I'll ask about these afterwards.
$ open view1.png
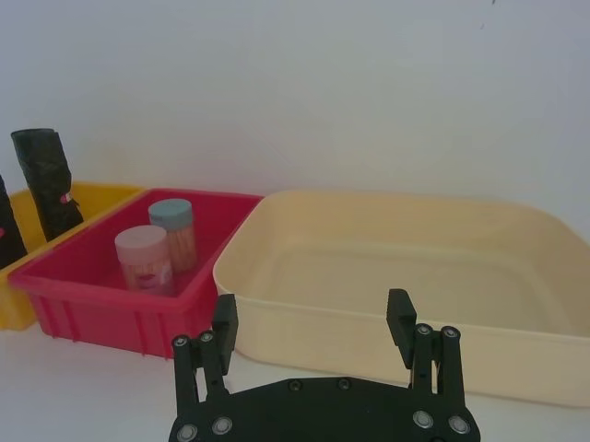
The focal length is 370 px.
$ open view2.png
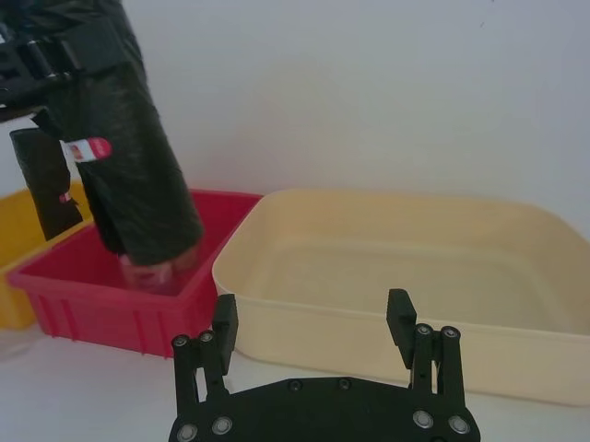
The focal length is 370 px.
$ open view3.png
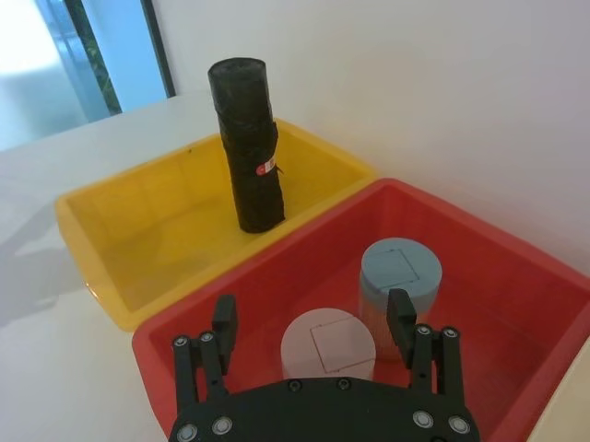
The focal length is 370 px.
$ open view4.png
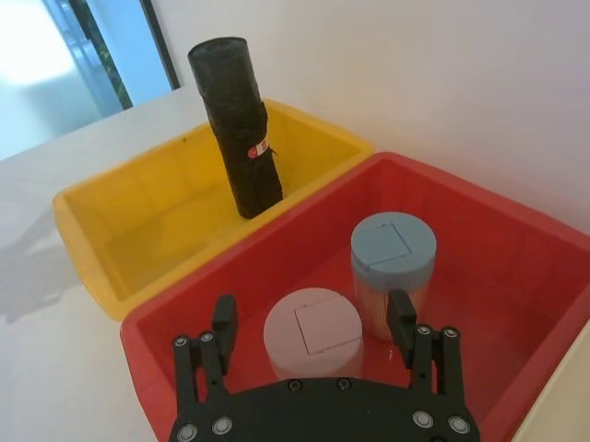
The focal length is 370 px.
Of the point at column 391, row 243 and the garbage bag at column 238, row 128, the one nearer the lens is the point at column 391, row 243.
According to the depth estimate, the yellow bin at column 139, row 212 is 38.1 centimeters from the camera.
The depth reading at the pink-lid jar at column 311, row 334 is 17.9 centimeters.
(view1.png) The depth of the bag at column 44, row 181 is 44.5 centimeters.
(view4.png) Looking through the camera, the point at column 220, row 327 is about 15.2 centimeters away.
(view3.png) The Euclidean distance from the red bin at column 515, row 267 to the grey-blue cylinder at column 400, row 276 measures 9.6 centimeters.
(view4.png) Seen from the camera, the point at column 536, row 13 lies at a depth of 22.6 centimeters.
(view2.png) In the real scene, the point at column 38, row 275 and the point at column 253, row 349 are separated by 22.2 centimeters, point to point.
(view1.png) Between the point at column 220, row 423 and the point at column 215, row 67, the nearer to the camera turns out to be the point at column 220, row 423.
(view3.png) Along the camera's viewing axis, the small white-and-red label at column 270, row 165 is 33.4 centimeters out.
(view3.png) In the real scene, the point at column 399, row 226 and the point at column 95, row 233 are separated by 28.8 centimeters, point to point.
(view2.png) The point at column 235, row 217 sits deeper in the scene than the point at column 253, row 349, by 19.4 centimeters.
